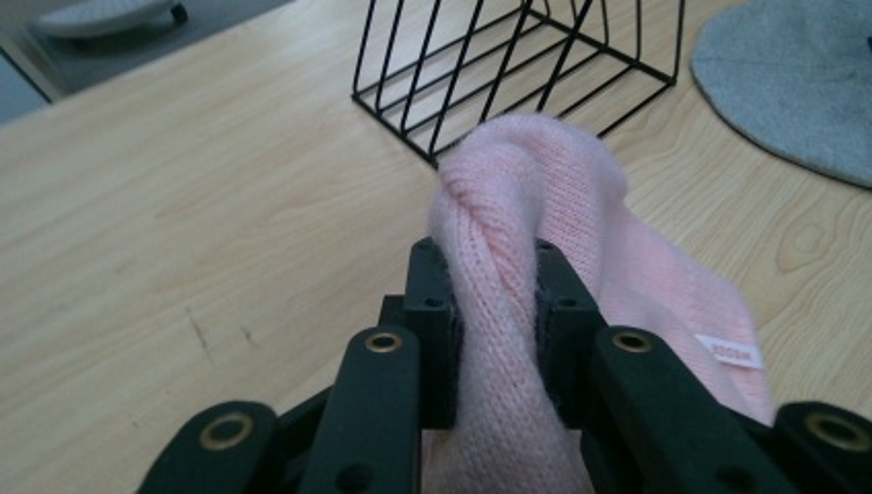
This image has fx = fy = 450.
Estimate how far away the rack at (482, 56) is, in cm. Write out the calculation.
Real size: about 24.4 cm
Edge pixels: (354, 83), (673, 83)
Size in pixels = 673 - 354 = 319 px
Distance from the camera = focal length * real size / size in pixels = 450 * 24.4 / 319 = 34.4 cm
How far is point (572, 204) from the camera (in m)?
0.134
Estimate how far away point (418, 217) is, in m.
0.276
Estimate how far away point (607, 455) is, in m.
0.068
